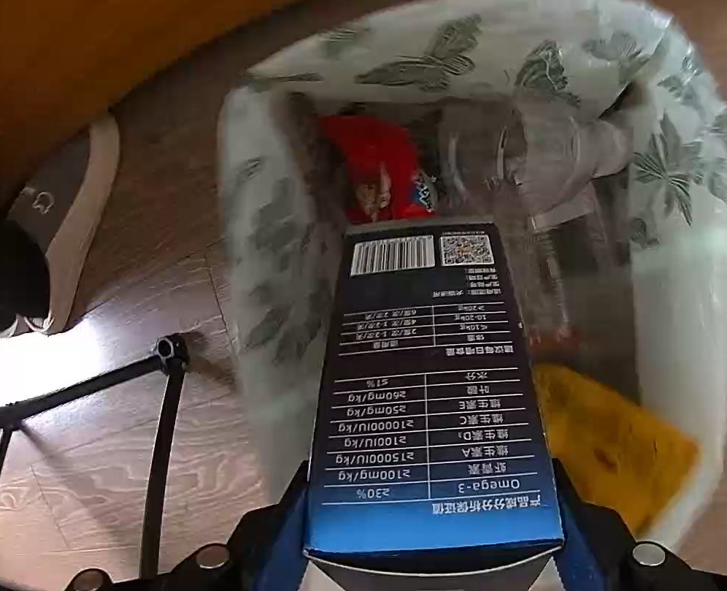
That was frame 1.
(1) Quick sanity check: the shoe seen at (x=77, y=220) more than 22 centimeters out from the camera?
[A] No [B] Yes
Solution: [B]
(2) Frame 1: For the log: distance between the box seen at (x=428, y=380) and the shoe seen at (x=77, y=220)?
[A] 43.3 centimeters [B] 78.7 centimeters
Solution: [A]
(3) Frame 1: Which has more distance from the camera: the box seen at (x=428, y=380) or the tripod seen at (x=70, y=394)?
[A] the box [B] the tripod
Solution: [B]
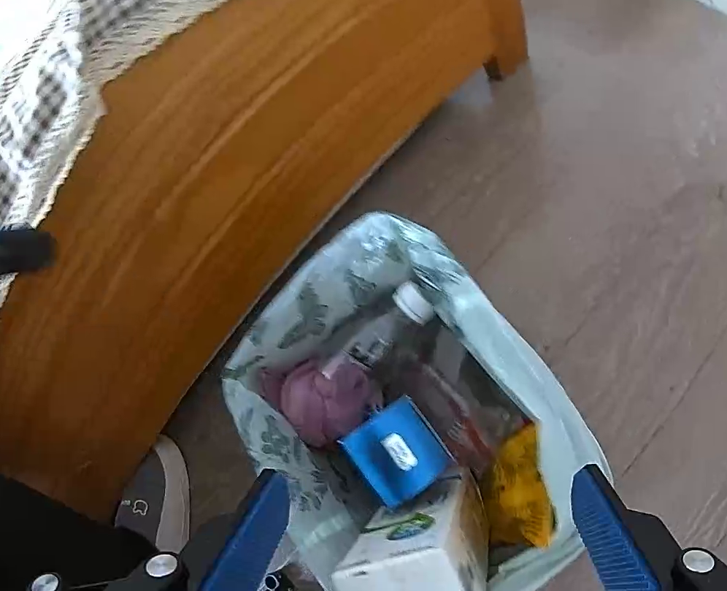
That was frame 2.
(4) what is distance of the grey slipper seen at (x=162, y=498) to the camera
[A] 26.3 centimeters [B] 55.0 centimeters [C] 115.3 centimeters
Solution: [B]
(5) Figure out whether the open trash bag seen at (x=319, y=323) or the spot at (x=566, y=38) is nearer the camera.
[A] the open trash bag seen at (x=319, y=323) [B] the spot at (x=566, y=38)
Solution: [A]
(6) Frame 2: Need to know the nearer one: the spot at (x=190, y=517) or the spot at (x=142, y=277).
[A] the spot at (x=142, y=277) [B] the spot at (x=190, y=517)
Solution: [A]
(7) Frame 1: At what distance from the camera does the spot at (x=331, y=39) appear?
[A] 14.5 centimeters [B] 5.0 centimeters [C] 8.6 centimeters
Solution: [A]
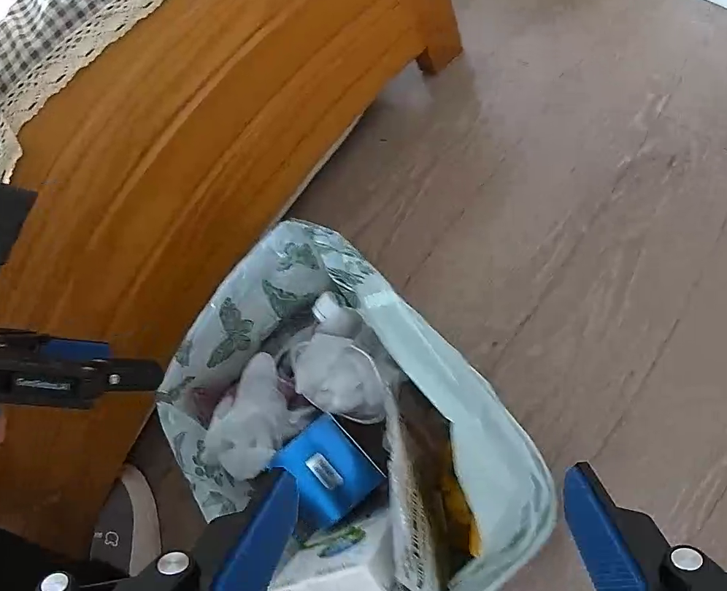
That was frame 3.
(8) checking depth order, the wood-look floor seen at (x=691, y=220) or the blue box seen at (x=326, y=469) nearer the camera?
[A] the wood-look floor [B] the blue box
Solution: [B]
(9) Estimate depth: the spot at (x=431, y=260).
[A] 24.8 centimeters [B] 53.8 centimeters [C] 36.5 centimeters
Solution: [B]
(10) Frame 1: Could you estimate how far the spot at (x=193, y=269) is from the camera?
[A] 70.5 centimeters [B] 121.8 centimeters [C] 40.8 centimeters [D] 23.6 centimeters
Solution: [C]
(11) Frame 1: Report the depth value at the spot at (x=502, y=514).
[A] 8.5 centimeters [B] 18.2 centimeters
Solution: [A]
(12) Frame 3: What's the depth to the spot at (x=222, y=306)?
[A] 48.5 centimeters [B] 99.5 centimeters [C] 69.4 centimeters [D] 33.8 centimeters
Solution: [D]
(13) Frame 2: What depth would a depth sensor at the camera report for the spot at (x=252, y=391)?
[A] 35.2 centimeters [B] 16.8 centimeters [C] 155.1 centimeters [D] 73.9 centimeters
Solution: [A]
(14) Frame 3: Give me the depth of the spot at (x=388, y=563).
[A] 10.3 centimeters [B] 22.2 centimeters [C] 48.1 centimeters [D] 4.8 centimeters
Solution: [B]
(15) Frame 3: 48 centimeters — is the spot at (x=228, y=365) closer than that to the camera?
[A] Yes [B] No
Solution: [A]
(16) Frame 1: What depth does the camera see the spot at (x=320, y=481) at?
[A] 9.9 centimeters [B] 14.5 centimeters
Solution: [A]
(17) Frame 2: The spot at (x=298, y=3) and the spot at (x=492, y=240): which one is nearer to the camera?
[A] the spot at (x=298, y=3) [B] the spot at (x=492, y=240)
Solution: [A]
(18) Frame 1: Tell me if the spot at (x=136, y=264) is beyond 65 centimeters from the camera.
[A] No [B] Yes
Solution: [A]
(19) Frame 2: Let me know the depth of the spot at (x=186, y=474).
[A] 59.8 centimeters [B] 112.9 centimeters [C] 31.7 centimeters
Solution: [A]
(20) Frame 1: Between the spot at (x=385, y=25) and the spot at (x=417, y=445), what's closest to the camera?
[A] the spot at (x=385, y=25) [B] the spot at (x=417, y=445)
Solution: [B]
